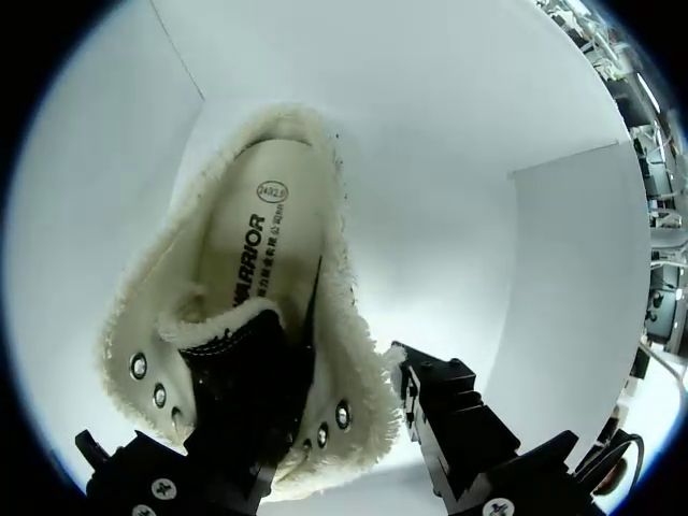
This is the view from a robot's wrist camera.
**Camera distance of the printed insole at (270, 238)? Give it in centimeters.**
Roughly 11.0 cm.

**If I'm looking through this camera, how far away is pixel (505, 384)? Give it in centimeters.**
Estimated at 15.9 cm.

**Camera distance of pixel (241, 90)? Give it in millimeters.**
That's 113 mm.

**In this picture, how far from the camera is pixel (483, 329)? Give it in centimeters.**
Pixel (483, 329) sits about 17.1 cm away.

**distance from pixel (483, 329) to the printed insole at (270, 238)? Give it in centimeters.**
Straight line: 18.4 cm.

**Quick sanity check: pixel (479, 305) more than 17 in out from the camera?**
No

